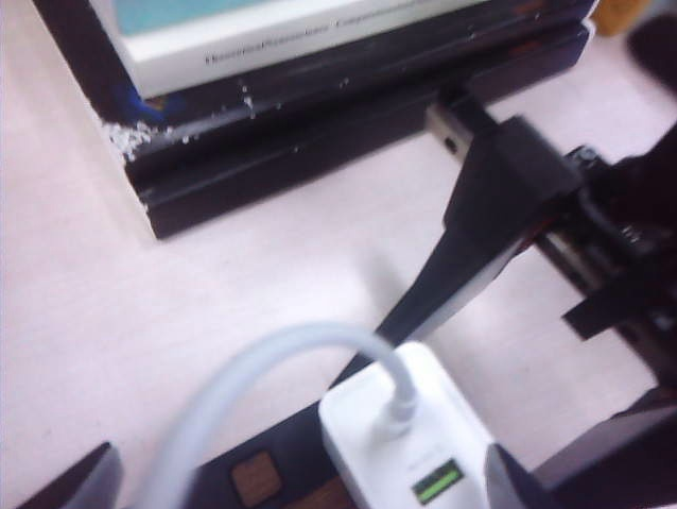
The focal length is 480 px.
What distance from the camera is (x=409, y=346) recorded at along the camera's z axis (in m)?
0.124

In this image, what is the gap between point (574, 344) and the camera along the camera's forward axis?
246 mm

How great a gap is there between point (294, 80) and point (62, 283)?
0.444 ft

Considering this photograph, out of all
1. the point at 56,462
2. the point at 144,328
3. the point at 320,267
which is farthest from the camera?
the point at 320,267

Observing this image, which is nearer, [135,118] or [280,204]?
[135,118]

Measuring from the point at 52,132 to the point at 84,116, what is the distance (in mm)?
17

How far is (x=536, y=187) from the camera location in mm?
127

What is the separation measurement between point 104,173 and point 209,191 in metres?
0.060

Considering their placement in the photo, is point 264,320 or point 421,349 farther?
point 264,320

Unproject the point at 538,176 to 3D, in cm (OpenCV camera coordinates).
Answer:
(5.3, -2.1, 12.8)

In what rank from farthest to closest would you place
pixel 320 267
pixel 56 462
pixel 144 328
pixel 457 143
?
pixel 320 267 → pixel 144 328 → pixel 56 462 → pixel 457 143

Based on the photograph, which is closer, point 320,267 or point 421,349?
point 421,349

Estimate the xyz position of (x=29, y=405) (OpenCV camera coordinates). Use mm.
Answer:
(-121, 59, 191)

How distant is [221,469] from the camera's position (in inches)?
6.60

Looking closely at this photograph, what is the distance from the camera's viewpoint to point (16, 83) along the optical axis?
0.247m

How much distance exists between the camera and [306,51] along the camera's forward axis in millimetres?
223

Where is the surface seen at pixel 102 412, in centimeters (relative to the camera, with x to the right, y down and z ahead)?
(-9.4, 6.3, 19.5)

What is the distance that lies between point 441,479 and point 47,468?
0.511ft

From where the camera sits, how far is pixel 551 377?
0.775ft

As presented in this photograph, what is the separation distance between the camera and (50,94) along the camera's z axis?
0.248 m

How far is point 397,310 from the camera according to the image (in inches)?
5.26

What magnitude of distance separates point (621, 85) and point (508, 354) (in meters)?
0.226

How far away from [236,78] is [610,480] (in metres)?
0.196
